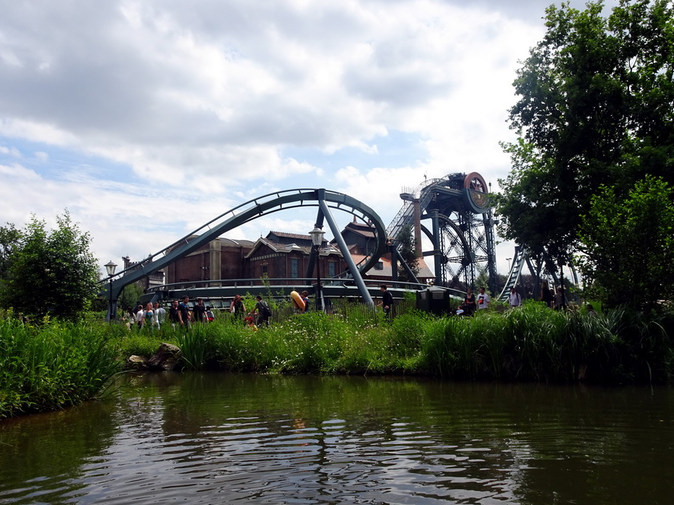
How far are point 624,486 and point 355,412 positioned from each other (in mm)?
4035

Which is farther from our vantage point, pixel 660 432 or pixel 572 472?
pixel 660 432

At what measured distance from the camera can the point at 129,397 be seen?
388 inches

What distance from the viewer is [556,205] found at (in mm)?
20512

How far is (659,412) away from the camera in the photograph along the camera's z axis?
6921 millimetres

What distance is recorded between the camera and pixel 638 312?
427 inches

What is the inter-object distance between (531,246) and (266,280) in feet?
46.1

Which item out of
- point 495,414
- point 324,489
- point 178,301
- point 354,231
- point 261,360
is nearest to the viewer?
point 324,489

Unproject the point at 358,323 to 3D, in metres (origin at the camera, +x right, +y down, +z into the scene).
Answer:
(0.59, 1.95, 15.28)

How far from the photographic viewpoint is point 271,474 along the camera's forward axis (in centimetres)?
455

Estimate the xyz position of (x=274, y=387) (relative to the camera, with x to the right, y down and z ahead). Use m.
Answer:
(-1.24, 2.66, 10.96)

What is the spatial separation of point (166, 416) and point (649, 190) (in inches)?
390

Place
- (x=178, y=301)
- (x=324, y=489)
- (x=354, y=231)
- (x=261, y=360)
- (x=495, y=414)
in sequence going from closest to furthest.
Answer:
(x=324, y=489) < (x=495, y=414) < (x=261, y=360) < (x=178, y=301) < (x=354, y=231)

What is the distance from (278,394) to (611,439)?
5.75 m

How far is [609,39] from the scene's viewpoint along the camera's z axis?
20158 millimetres

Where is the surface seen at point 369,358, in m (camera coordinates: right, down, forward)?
(0.76, 2.48, 13.04)

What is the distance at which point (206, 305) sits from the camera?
114 ft

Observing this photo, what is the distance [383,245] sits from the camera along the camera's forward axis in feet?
117

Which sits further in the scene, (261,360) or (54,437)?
(261,360)

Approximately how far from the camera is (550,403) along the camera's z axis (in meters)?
7.93

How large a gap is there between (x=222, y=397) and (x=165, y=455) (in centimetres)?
427

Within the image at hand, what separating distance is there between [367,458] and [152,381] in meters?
9.00

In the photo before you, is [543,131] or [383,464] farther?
[543,131]
